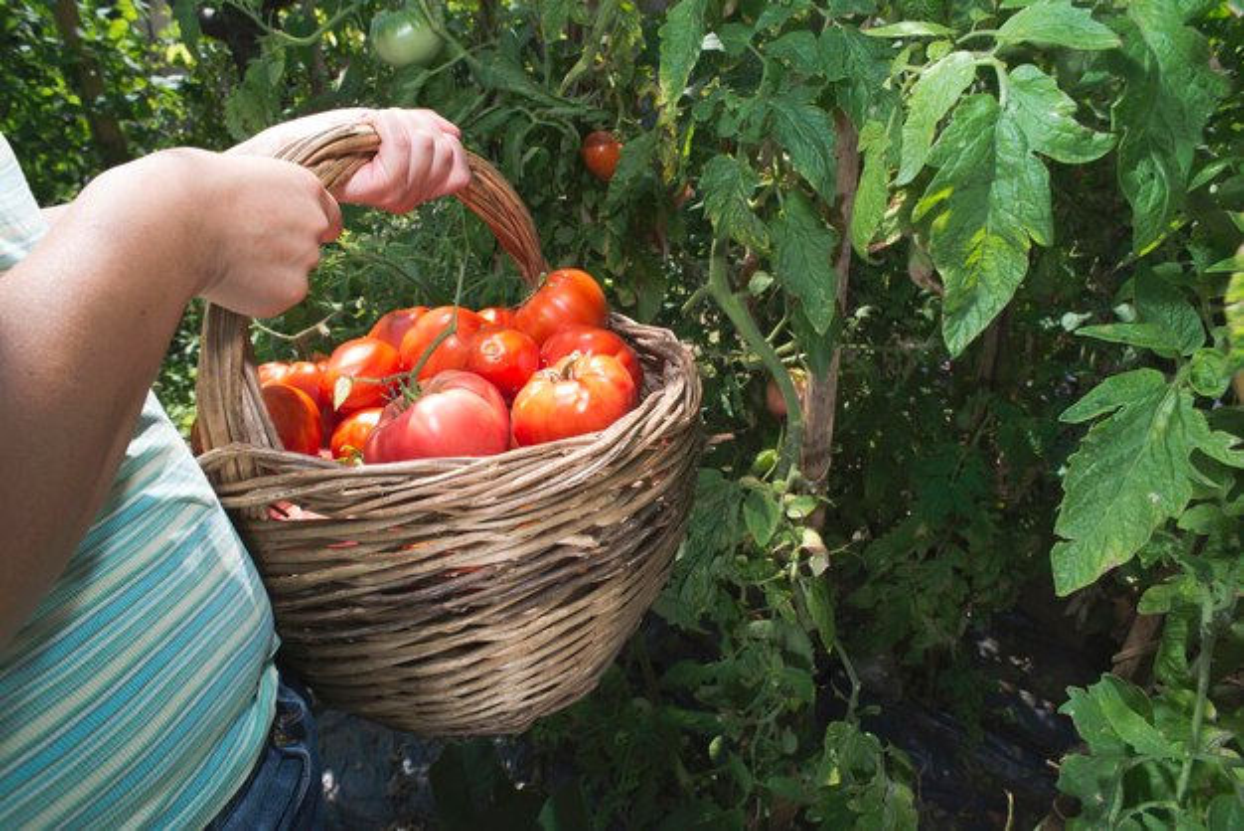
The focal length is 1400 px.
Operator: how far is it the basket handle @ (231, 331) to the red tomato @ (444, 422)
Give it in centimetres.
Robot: It's about 15 centimeters.
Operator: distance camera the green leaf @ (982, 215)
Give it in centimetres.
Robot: Depth: 67 centimeters.
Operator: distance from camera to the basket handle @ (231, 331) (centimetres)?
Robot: Roughly 79 centimeters.
